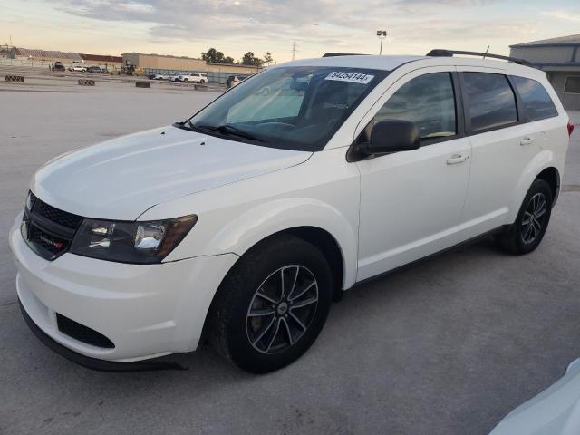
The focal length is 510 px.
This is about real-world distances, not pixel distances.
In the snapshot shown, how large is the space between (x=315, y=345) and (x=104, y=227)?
1.55 meters

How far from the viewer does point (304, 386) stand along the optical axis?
2.84 metres

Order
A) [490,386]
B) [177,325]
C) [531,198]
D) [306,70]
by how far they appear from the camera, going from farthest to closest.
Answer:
[531,198]
[306,70]
[490,386]
[177,325]

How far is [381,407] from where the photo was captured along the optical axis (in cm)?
268

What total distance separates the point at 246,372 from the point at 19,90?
28035 millimetres

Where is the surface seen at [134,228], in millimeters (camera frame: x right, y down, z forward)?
(-717, 52, 2355)

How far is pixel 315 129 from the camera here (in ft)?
10.5

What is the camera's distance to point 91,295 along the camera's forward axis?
232 cm

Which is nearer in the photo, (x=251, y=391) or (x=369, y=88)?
(x=251, y=391)

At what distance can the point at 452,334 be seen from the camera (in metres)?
3.46

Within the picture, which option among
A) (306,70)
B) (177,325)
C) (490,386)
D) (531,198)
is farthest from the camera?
(531,198)

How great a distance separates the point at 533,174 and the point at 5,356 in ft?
14.1

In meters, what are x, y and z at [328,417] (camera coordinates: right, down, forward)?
(0.20, 1.02, 2.60)

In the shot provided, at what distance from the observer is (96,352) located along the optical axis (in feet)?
7.97

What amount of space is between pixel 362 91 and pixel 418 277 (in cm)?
181

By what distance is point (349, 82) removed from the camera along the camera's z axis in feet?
11.3

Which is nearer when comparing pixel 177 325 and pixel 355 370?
pixel 177 325

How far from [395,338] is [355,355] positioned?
37 centimetres

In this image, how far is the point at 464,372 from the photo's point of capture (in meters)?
3.02

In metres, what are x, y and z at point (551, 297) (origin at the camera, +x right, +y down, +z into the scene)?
(2.10, 0.64, 4.10)

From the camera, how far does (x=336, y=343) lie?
3.28 meters

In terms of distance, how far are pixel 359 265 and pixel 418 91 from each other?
1301mm

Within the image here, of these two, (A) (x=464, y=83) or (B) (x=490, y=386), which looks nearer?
(B) (x=490, y=386)
